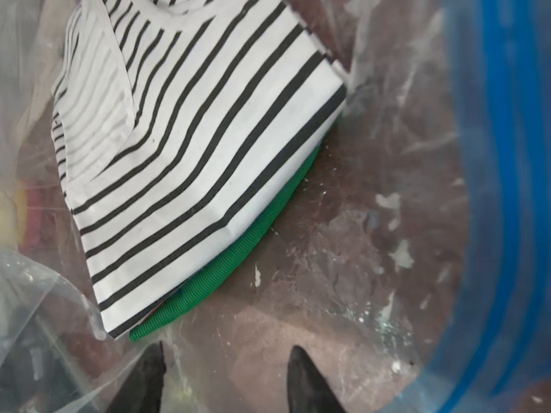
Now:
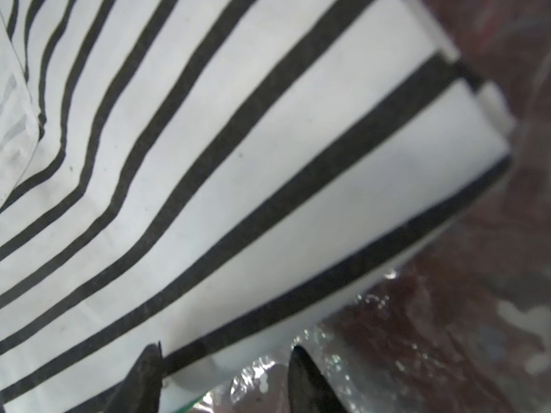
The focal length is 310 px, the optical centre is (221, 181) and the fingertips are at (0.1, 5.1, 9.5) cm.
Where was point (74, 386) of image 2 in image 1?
[144, 261]
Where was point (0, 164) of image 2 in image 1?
[107, 142]
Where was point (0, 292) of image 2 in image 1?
[98, 218]
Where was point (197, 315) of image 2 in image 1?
[220, 204]
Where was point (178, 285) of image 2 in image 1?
[212, 191]
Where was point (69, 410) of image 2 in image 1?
[140, 275]
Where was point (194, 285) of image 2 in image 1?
[221, 187]
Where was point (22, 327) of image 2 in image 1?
[111, 236]
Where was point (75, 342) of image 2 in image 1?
[146, 236]
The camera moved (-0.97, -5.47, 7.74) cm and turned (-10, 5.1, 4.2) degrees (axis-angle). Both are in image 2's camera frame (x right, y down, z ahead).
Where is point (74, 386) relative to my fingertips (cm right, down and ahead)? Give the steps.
In image 1: (144, 261)
Lens distortion: small
Without the rotation = (144, 261) rotated by (10, -5.1, -4.2) degrees = (121, 213)
Parallax in y = 213 - 386 = -173 px
Pixels from centre = 213 - 181 = 32 px
Depth = (focal length * move down - pixels from centre * move ahead) / parallax = (310 * (-5.47) - 32 * 7.74) / (-173) = (-1695.7 - 247.68) / (-173) = -1943.38 / (-173) = 11.2 cm
Right of the camera ~ -5.3 cm
Down from the camera ~ 6.9 cm
Offset = (right, down, depth) - fingertips = (-5.3, 6.9, 11.2) - (0.1, 5.1, 9.5) = (-5.4, 1.8, 1.7) cm
If I closed now, would that point be between the fingertips? no
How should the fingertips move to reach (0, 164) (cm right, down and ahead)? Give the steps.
In image 1: (107, 142)
Lens distortion: small
Without the rotation = (107, 142) rotated by (10, -5.1, -4.2) degrees = (65, 93)
Parallax in y = 93 - 164 = -71 px
Pixels from centre = 93 - 181 = -88 px
Depth = (focal length * move down - pixels from centre * move ahead) / parallax = (310 * (-5.47) - (-88) * 7.74) / (-71) = (-1695.7 - (-681.12)) / (-71) = -1014.58 / (-71) = 14.3 cm
Right of the camera = (x - centre x) * depth / focal length = (0 - 221) * 14.3 / 310 = -10.2 cm
Down from the camera = (y - centre y) * depth / focal length = (164 - 181) * 14.3 / 310 = -0.8 cm
Offset = (right, down, depth) - fingertips = (-10.2, -0.8, 14.3) - (0.1, 5.1, 9.5) = (-10.3, -5.9, 4.8) cm
If I closed now, would that point be between the fingertips? no
